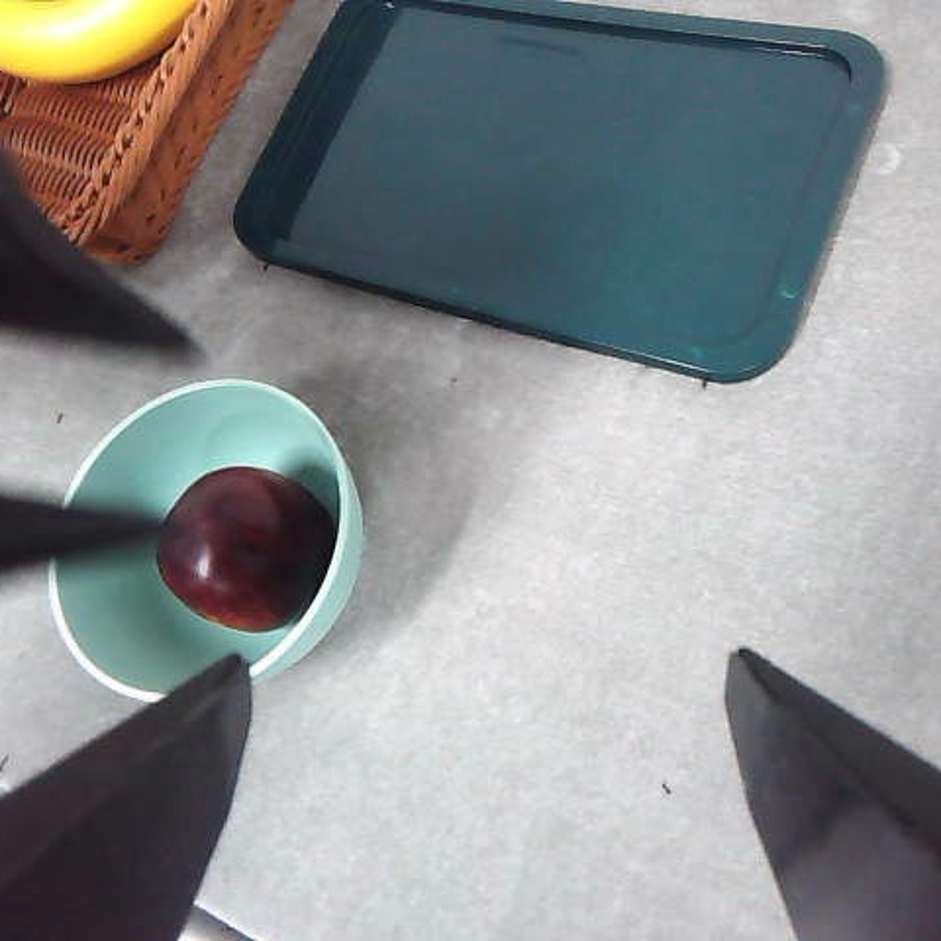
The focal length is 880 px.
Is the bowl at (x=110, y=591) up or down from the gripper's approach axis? Move down.
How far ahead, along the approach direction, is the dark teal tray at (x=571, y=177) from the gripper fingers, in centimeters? Looks like 30.6 cm.
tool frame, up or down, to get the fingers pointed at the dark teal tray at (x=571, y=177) It's up in the gripper's frame.
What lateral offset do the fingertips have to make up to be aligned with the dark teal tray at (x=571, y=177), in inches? Looks like 1.4 in to the right.
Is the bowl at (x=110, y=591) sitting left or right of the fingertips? For the bowl at (x=110, y=591), it's left.
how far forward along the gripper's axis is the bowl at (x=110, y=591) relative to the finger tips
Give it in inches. The bowl at (x=110, y=591): 7.2 in.
